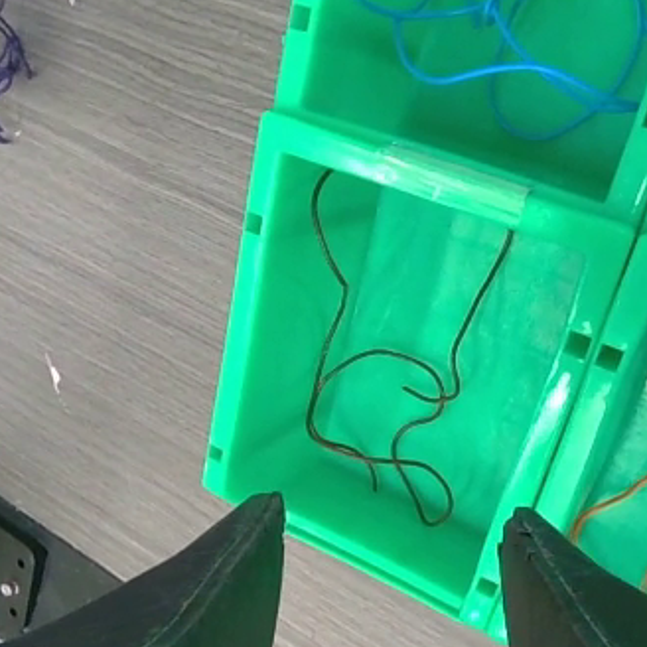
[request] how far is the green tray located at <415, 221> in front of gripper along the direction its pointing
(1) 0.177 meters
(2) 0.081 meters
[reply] (1)
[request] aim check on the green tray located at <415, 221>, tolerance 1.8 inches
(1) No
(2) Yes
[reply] (1)
